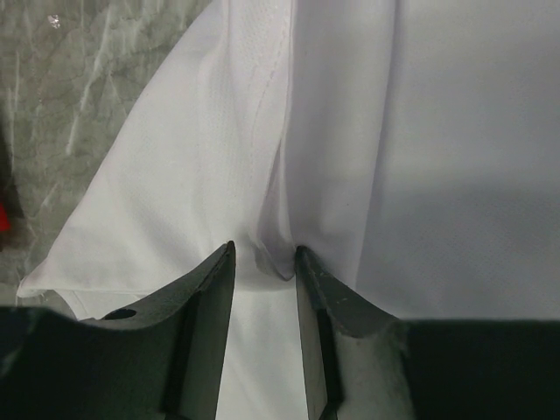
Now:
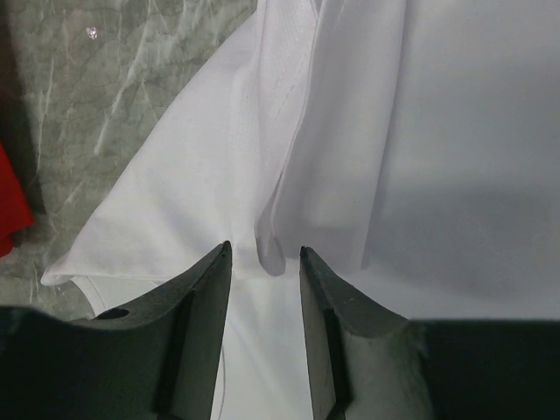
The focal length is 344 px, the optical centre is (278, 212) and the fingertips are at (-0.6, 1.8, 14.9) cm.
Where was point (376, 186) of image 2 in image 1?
[372, 185]
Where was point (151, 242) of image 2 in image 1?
[128, 253]
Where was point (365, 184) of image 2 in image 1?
[360, 182]
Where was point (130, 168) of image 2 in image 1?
[103, 168]
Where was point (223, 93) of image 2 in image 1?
[187, 83]
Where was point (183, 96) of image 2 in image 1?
[150, 88]
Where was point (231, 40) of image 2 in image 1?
[197, 23]
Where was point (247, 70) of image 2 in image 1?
[214, 58]
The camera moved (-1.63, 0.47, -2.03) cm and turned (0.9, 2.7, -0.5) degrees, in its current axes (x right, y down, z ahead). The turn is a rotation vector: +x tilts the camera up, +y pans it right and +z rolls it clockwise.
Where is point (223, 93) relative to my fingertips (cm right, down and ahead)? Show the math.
Same point in image 1: (187, 83)
Lens distortion: small
Without the rotation = (187, 83) rotated by (-0.9, -2.7, 0.5) degrees = (171, 87)
Shift in x = 171 - 223 = -52 px
Pixels from centre = 171 - 278 = -107 px
Depth = (focal length * move right - pixels from centre * move ahead) / shift = (344 * (-1.63) - (-107) * (-2.03)) / (-52) = (-560.72 - 217.21) / (-52) = -777.93 / (-52) = 15.0 cm
Right of the camera = (x - centre x) * depth / focal length = (223 - 278) * 15.0 / 344 = -2.4 cm
Down from the camera = (y - centre y) * depth / focal length = (93 - 212) * 15.0 / 344 = -5.2 cm
From the fingertips = (right, down, depth) - fingertips = (-2.4, -5.2, 15.0) - (-0.6, 1.8, 14.9) = (-1.8, -7.0, 0.1) cm
Between the fingers? no
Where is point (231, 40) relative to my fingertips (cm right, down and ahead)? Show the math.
Same point in image 1: (197, 23)
Lens distortion: small
Without the rotation = (197, 23) rotated by (-0.9, -2.7, 0.5) degrees = (182, 27)
Shift in x = 182 - 231 = -49 px
Pixels from centre = 182 - 278 = -96 px
Depth = (focal length * move right - pixels from centre * move ahead) / shift = (344 * (-1.63) - (-96) * (-2.03)) / (-49) = (-560.72 - 194.88) / (-49) = -755.6 / (-49) = 15.4 cm
Right of the camera = (x - centre x) * depth / focal length = (231 - 278) * 15.4 / 344 = -2.1 cm
Down from the camera = (y - centre y) * depth / focal length = (40 - 212) * 15.4 / 344 = -7.7 cm
From the fingertips = (right, down, depth) - fingertips = (-2.1, -7.7, 15.4) - (-0.6, 1.8, 14.9) = (-1.5, -9.5, 0.5) cm
Between the fingers? no
